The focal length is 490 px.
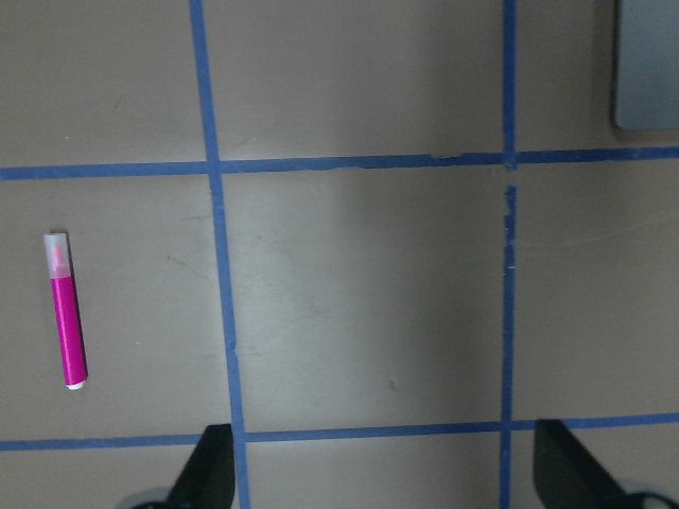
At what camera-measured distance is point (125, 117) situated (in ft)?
1.264

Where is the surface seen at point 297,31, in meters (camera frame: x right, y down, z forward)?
(-0.034, -0.173, 0.377)

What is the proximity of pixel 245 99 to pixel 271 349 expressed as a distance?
209 mm

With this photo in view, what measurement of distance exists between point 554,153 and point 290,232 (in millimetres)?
226

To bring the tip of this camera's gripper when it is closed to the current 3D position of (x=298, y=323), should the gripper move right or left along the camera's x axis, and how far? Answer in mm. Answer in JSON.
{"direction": "left", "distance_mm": 50}

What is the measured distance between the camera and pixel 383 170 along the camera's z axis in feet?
1.312

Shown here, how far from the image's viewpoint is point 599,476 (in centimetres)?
11.2

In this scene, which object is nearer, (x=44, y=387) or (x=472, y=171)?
(x=472, y=171)

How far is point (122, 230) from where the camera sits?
40.3 centimetres

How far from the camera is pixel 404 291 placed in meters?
0.421

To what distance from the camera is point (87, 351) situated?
42.3 centimetres

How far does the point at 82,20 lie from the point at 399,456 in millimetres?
447

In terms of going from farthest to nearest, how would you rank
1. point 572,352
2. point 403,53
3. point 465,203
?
1. point 572,352
2. point 465,203
3. point 403,53

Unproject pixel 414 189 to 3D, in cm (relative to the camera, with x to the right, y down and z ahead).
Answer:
(5.9, -5.5, 40.4)

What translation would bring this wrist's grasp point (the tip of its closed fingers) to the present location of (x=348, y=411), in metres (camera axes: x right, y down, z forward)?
(-0.007, 0.082, 0.282)

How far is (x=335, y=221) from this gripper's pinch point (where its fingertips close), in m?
0.262

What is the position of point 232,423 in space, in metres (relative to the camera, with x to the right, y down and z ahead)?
(-0.098, 0.150, 0.440)

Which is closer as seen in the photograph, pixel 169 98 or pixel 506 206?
pixel 169 98

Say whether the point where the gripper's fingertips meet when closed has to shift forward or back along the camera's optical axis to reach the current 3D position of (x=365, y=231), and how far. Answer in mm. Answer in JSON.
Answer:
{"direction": "forward", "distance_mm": 249}

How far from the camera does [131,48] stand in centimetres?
37.5

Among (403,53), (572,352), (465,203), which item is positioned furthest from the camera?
(572,352)

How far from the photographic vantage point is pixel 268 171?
0.397 meters

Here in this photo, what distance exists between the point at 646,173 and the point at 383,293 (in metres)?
0.239

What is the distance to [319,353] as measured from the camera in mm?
430

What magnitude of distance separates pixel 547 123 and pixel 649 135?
3.38 inches

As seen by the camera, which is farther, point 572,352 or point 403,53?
point 572,352

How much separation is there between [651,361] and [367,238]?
281 millimetres
